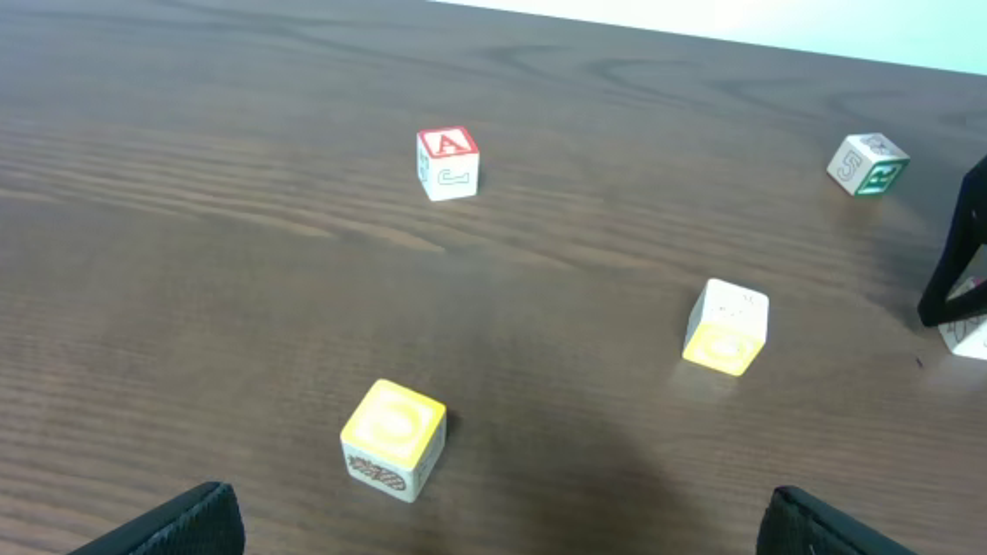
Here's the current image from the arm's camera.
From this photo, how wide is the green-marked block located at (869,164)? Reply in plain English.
Around 0.042 m, I'd say.
